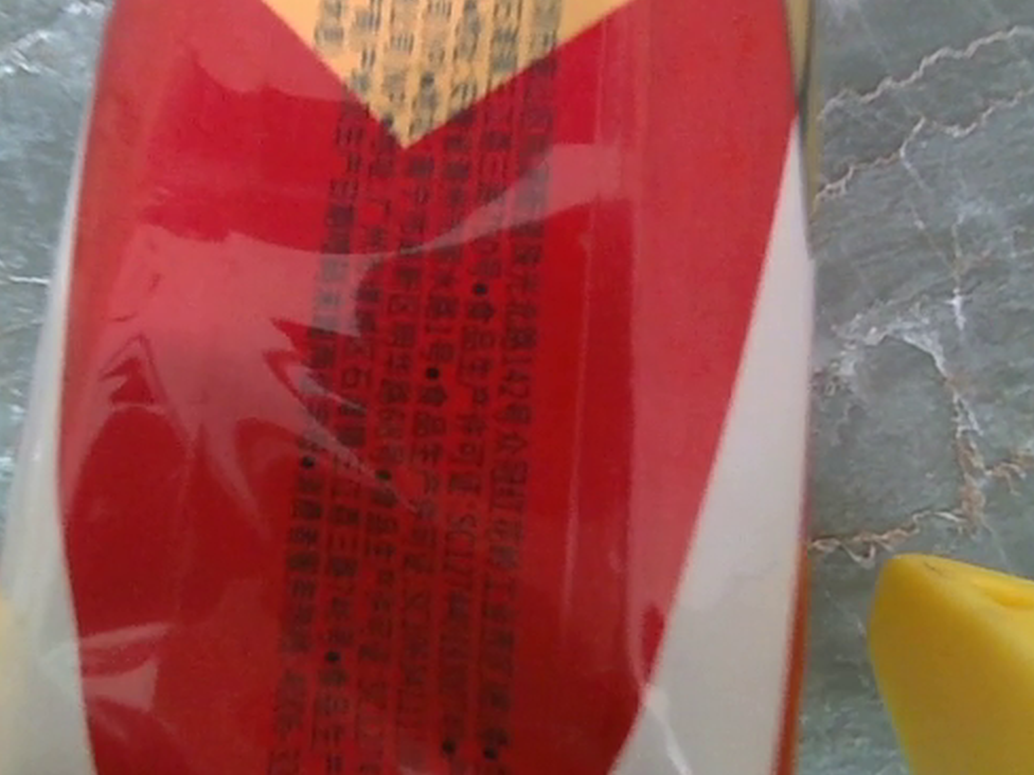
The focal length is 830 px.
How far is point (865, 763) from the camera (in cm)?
11.1
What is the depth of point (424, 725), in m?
0.054
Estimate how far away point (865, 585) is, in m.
0.113
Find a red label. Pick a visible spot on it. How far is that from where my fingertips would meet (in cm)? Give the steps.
Where the fingertips would meet: pixel (497, 592), depth: about 9.3 cm
Red label: pixel (380, 373), depth: about 5.6 cm
Forward = object depth - fingertip depth = 5.6 - 9.3 = -3.7 cm
Right of the fingertips: about -0.8 cm
Down from the fingertips: about -2.9 cm
Straight-line distance = sqrt(forward^2 + right^2 + down^2) = sqrt((-3.7)^2 + (-0.8)^2 + (-2.9)^2) = 4.8 cm
